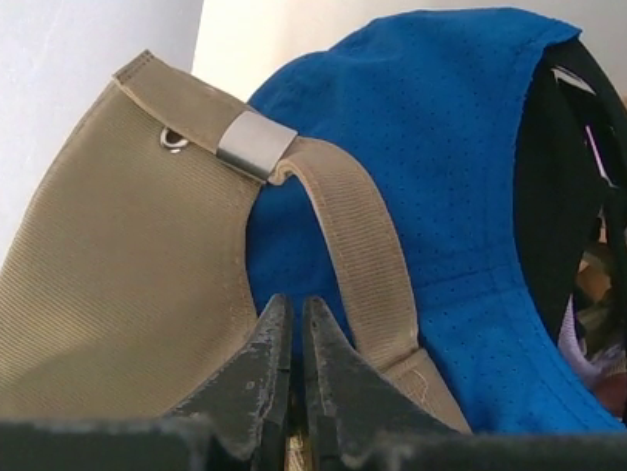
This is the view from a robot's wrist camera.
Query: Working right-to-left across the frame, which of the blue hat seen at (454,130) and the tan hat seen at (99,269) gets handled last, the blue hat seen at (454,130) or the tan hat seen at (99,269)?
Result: The tan hat.
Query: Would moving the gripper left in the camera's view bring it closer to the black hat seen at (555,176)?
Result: No.
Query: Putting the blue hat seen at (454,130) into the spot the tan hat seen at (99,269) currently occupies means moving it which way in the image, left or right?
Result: Left.
